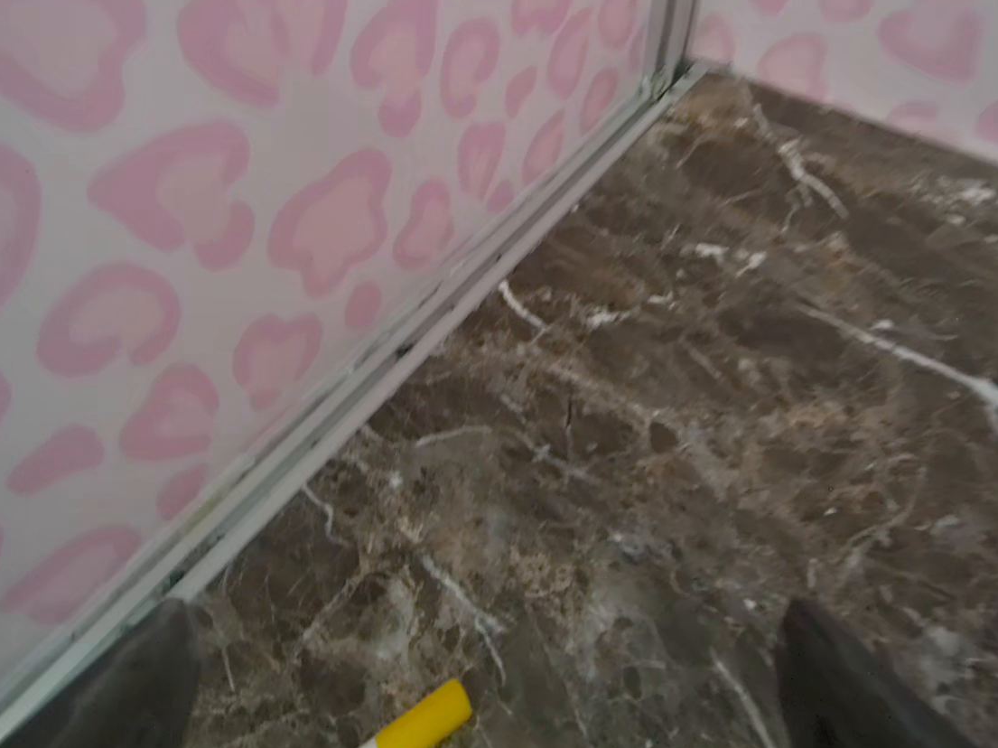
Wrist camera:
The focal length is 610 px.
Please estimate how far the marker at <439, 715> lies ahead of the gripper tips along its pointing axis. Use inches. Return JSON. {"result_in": 3.2}
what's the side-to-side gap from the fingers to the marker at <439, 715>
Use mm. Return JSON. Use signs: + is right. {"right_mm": -14}
